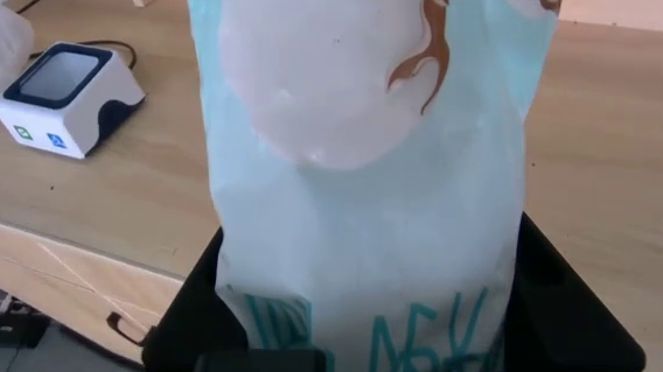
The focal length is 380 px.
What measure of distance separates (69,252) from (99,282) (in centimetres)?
8.2

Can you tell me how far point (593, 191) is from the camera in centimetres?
33.4

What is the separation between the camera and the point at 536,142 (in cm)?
37.3

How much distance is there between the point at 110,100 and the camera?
16.14 inches

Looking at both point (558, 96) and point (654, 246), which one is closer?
point (654, 246)

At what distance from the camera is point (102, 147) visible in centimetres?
41.1

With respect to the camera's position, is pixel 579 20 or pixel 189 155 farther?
pixel 579 20

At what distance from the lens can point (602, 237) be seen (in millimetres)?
305

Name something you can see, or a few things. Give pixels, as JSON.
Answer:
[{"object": "pack", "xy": [368, 151]}]

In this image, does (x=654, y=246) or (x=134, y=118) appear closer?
(x=654, y=246)

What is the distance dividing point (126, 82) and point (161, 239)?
0.201 meters

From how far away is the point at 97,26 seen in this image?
1.891 feet

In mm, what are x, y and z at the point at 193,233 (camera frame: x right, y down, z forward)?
(-120, 42, 335)

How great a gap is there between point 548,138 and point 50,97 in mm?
496

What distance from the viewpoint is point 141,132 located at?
0.423 meters

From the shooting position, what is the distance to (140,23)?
0.569 metres

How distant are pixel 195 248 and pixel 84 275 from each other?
7.27 inches

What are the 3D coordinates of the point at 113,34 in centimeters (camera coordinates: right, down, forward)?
(-31.5, -22.0, 55.9)
